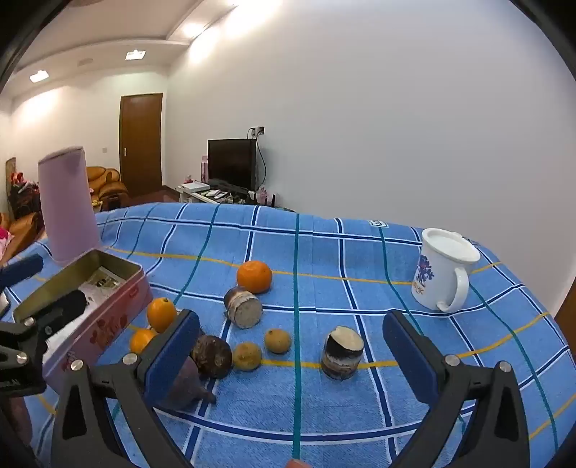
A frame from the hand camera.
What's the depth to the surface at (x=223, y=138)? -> 2.078 m from the camera.
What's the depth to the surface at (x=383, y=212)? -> 1.219 m from the camera.
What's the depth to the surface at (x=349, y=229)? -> 0.375 m from the camera.
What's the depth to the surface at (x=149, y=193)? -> 3.608 m from the camera.
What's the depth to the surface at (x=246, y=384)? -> 0.166 m from the camera.
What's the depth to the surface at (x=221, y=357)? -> 0.171 m from the camera.
